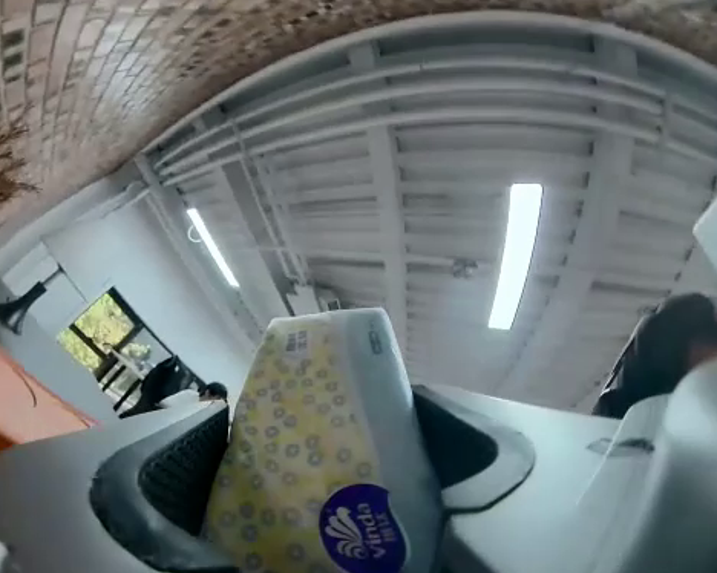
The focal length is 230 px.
At which pixel can you see a ceiling strip light, and how far away, in centimeters? If it isn't there, say "can't see it". Answer: x=515, y=255, 137 centimetres
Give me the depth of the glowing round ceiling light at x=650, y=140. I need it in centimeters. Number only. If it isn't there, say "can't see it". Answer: can't see it
